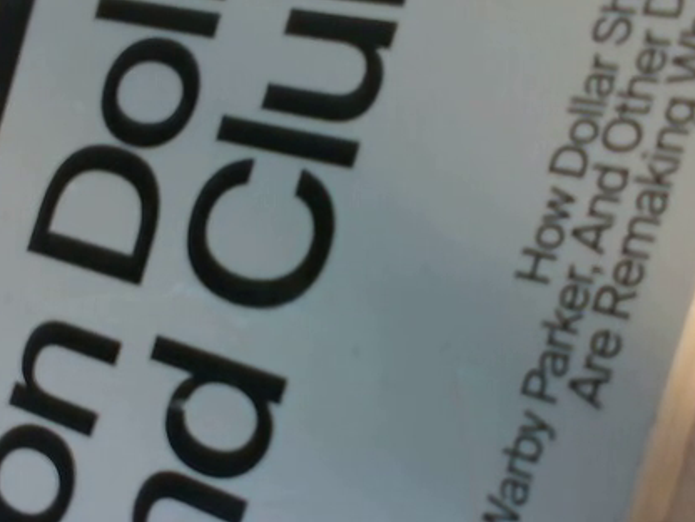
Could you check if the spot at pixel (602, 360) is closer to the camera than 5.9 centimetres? No.
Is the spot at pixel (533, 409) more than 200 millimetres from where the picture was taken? No.
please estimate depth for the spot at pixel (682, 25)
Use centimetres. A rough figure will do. 11 centimetres.
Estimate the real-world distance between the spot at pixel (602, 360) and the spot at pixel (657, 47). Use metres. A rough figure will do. 0.03 metres.
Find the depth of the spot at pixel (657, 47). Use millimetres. 115 millimetres.
